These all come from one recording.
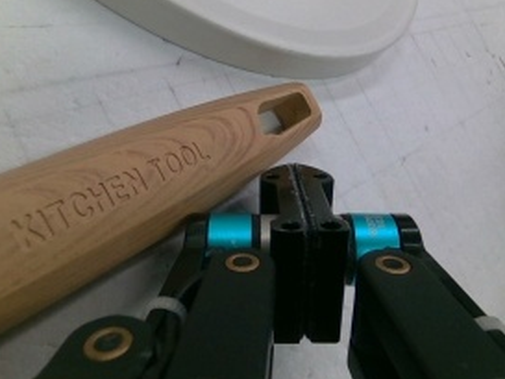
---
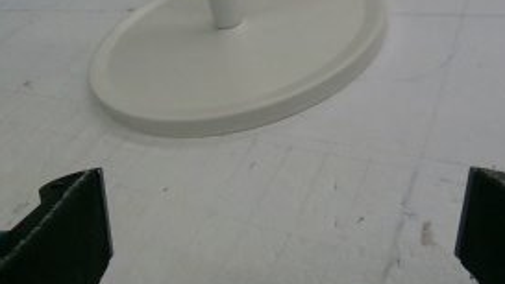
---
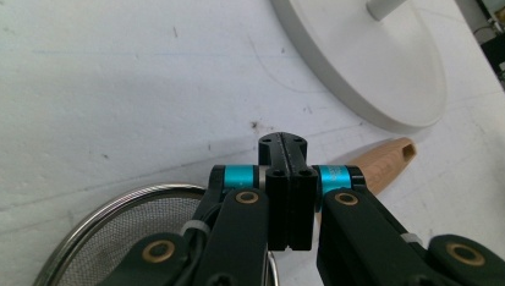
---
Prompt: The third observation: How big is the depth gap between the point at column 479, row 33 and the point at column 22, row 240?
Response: approximately 277.7 cm

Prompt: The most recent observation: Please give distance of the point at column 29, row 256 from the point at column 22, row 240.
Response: approximately 0.5 cm

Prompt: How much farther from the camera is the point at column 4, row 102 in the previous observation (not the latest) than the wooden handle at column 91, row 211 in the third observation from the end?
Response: 23.0 cm

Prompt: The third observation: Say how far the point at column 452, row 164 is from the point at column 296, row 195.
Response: approximately 22.4 cm

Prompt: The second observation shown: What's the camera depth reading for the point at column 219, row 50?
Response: approximately 26.3 cm

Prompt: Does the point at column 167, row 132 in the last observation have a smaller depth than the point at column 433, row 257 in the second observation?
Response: yes

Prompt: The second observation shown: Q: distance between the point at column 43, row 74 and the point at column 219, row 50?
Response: approximately 15.8 cm

